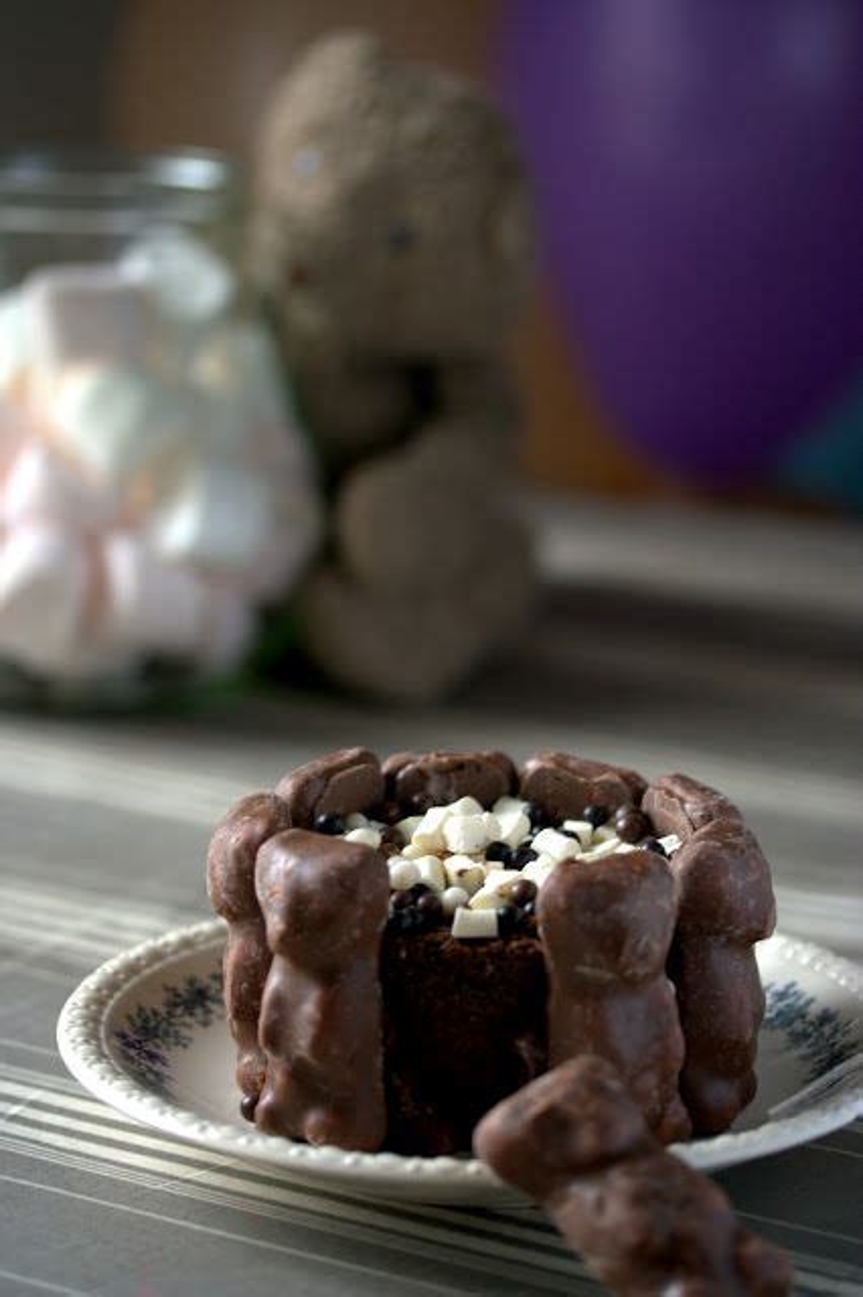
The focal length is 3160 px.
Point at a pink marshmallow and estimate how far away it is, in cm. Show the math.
Position in the image: (150, 600)
Endpoints: (106, 542), (189, 653)
Span in the image = √((189 - 106)² + (653 - 542)²) = 139 px
Actual span ≈ 3.6 cm
Depth = focal length × actual span / span in the image = 3160 × 3.6 / 139 = 81.8 cm
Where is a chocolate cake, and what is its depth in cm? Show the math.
Position in the image: (485, 943)
Endpoints: (225, 951), (768, 931)
Span in the image = √((768 - 225)² + (951 - 931)²) = 543 px
Actual span ≈ 9.3 cm
Depth = focal length × actual span / span in the image = 3160 × 9.3 / 543 = 54.1 cm
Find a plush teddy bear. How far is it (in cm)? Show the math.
Position in the image: (398, 355)
Endpoints: (373, 39), (428, 696)
Span in the image = √((428 - 373)² + (696 - 39)²) = 659 px
Actual span ≈ 18.1 cm
Depth = focal length × actual span / span in the image = 3160 × 18.1 / 659 = 86.8 cm
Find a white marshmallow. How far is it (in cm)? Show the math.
Position in the image: (120, 420)
Endpoints: (49, 414), (193, 424)
Span in the image = √((193 - 49)² + (424 - 414)²) = 144 px
Actual span ≈ 3.8 cm
Depth = focal length × actual span / span in the image = 3160 × 3.8 / 144 = 83.4 cm
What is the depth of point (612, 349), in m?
1.125
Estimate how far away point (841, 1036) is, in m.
0.569
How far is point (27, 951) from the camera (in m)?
0.669
